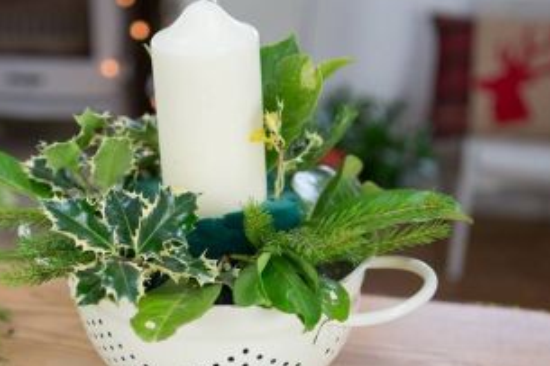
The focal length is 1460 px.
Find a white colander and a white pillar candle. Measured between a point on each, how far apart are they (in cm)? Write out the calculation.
White colander: pixel (237, 350), depth ≈ 96.7 cm
White pillar candle: pixel (210, 107), depth ≈ 97.3 cm
Difference in the image plane ≈ 16.3 cm
Depth difference = 97.3 - 96.7 = 0.6 cm
Total distance = √(difference in the image plane² + depth difference²) = √(16.3² + 0.6²) = 16.3 cm
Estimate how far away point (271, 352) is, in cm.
97.1
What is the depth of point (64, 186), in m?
1.019
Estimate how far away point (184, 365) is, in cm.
97.6
